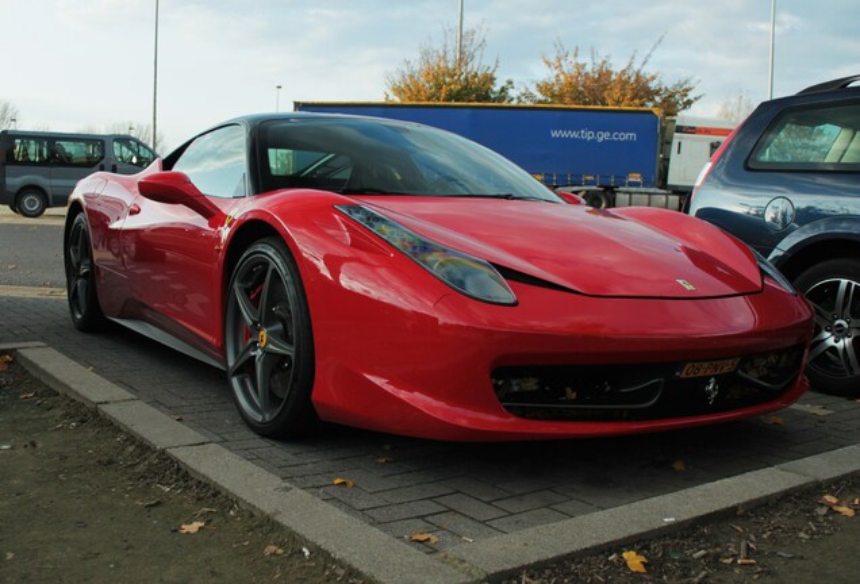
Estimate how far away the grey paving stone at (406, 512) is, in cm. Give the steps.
Endpoints: (370, 518), (441, 505)
True size ~ 21.8 cm
Size in pixels = sqrt((441 - 370)**2 + (518 - 505)**2) = 72 px
Focal length ~ 900 px
Distance from the camera = focal length * true size / size in pixels = 900 * 21.8 / 72 = 272.5 cm
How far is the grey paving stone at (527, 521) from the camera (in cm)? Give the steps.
Endpoints: (491, 527), (560, 512)
True size ~ 21.1 cm
Size in pixels = sqrt((560 - 491)**2 + (527 - 512)**2) = 71 px
Distance from the camera = focal length * true size / size in pixels = 900 * 21.1 / 71 = 267.5 cm
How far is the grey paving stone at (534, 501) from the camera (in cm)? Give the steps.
Endpoints: (500, 508), (565, 496)
True size ~ 21.0 cm
Size in pixels = sqrt((565 - 500)**2 + (508 - 496)**2) = 66 px
Distance from the camera = focal length * true size / size in pixels = 900 * 21.0 / 66 = 286.4 cm
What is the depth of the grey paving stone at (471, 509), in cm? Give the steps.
Endpoints: (434, 500), (507, 514)
True size ~ 23.0 cm
Size in pixels = sqrt((507 - 434)**2 + (514 - 500)**2) = 74 px
Distance from the camera = focal length * true size / size in pixels = 900 * 23.0 / 74 = 279.7 cm
